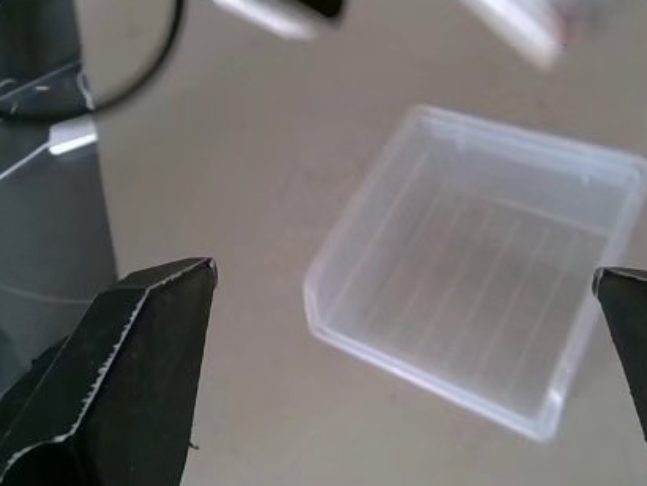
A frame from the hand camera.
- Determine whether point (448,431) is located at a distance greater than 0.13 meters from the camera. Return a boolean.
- true
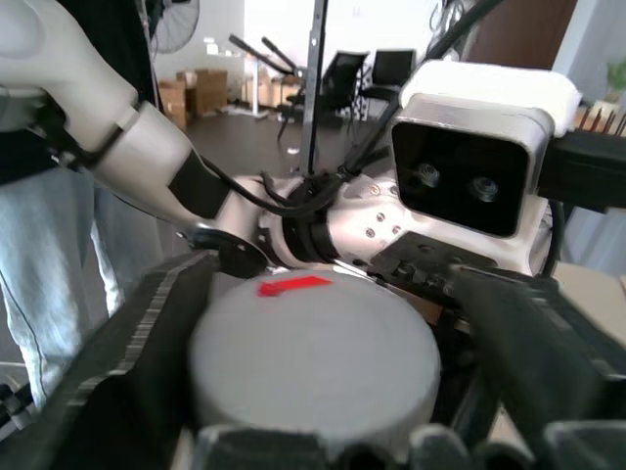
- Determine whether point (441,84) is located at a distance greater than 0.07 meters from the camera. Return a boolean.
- true
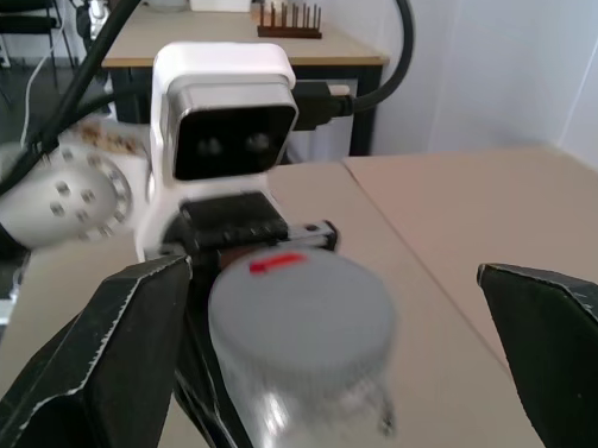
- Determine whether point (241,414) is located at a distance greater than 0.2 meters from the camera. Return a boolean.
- false
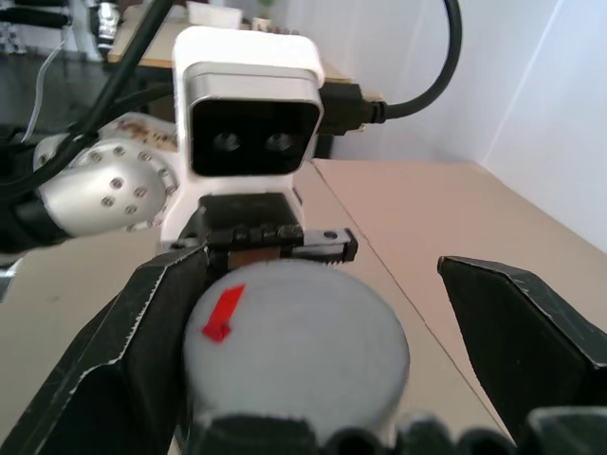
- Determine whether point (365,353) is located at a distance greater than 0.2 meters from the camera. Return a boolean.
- false
